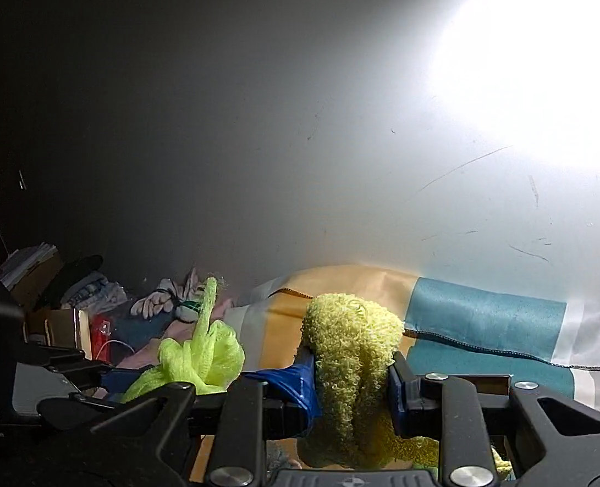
Looking at this photo, is the spot at (232, 400) or the spot at (535, 222) farther from where the picture was taken?
The spot at (535, 222)

Is distance camera to the spot at (419, 29) smaller than 80 cm? Return a boolean.
True

Can you tell how far the spot at (529, 453) is from the camera in centimeters?
Approx. 6.2 cm

Is the spot at (13, 194) or is the spot at (483, 363) the farther one from the camera?
The spot at (13, 194)

For this image, determine the depth of the spot at (507, 201). Report lengths in centimeters.
Approx. 51.3 cm

Next, the distance between the spot at (13, 194) and the spot at (529, 453). Report lengths in centimeters.
Approx. 206.0 cm

Estimate, in the real 3D scene, the distance from the spot at (232, 400) to the spot at (535, 222). Report lengths in centimeters.
Approx. 54.0 cm

